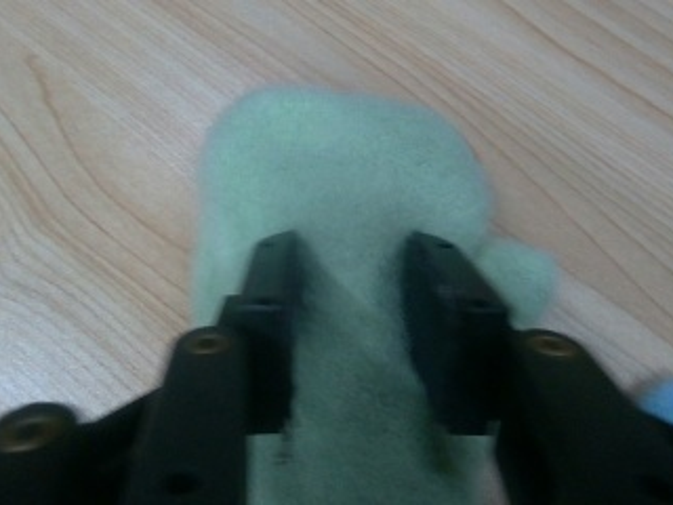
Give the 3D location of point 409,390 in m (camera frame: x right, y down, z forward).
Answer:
(0.014, 0.028, 0.092)

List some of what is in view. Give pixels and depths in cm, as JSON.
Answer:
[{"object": "fuzzy pale green sock", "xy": [339, 179], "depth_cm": 10.4}]

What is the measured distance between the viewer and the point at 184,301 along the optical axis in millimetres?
111

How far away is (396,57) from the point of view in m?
0.139

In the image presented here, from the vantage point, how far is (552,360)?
0.224 ft

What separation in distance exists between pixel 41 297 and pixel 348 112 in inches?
3.56

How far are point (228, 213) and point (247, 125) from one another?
0.026 meters

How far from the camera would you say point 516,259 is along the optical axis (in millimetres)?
102

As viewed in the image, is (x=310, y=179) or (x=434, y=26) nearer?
(x=310, y=179)

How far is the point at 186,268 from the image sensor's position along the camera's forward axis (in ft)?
0.363

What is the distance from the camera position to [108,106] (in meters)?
0.128

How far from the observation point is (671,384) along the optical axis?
4.45 inches

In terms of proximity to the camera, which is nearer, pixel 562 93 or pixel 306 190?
pixel 306 190

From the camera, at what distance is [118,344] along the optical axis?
0.359 ft

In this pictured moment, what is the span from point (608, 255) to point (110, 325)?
0.130 m

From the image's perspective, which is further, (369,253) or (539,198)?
(539,198)

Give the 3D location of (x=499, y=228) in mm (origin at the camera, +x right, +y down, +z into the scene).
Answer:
(39, -6, 114)

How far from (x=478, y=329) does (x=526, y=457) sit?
0.063ft
